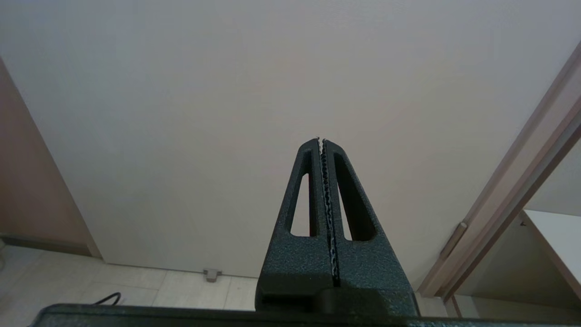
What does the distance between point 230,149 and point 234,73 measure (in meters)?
0.15

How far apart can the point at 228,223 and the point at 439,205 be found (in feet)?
1.56

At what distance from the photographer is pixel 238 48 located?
17.96 inches

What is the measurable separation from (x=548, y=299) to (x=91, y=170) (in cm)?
117.1

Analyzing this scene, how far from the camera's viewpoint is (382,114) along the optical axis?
1.648 feet

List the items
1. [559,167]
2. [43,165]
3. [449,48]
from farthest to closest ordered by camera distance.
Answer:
[43,165], [559,167], [449,48]

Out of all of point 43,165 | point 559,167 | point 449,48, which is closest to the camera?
point 449,48

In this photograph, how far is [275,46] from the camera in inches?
17.71

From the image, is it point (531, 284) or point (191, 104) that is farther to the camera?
point (531, 284)

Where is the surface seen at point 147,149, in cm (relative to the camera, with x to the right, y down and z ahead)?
(-29.0, -3.2, 58.8)

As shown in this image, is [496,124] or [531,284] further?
[531,284]

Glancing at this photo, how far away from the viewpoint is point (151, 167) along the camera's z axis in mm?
617

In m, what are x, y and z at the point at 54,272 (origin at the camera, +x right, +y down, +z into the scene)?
(-0.677, 0.306, 0.830)

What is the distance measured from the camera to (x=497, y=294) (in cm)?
77.2

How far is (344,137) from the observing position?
53.5 cm

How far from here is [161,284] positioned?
2.682 feet

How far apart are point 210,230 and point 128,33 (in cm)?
45.8

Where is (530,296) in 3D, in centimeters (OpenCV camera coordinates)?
(63.1, 34.5, 76.1)

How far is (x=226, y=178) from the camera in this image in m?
0.62

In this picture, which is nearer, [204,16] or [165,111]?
[204,16]

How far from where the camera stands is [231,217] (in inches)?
27.05

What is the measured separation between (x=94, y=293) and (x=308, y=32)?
863mm

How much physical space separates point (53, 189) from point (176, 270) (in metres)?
0.38
